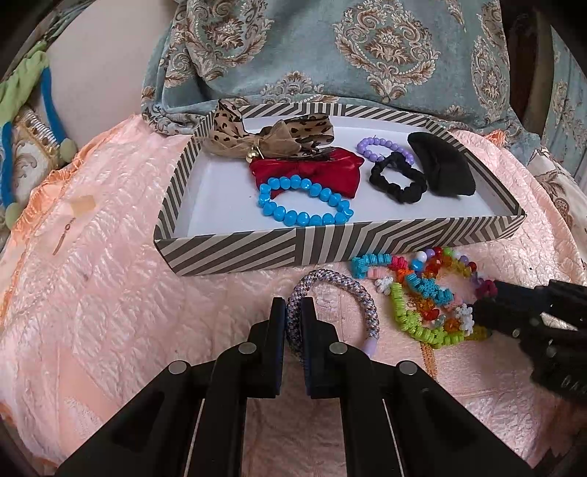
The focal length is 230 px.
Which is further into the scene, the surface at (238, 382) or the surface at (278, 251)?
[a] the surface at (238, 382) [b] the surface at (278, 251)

[b] the surface at (278, 251)

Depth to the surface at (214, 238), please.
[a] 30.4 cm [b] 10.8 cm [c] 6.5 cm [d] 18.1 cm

[b] 10.8 cm

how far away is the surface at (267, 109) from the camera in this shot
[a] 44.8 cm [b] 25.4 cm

[b] 25.4 cm

